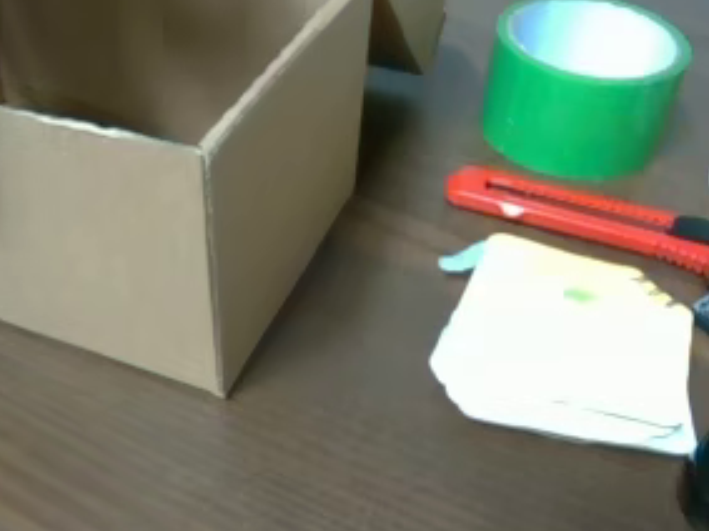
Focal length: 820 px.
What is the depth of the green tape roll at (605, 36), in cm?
36.0
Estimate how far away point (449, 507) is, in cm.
25.7
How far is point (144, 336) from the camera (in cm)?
27.5
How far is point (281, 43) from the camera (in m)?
0.334
